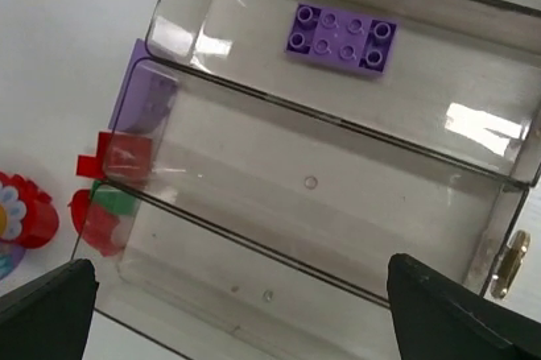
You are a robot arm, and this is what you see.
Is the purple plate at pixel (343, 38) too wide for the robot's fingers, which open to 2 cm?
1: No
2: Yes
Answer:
2
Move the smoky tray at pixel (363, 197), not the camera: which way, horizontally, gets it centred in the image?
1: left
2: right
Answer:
1
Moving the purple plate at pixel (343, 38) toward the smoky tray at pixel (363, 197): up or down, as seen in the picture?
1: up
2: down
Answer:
2
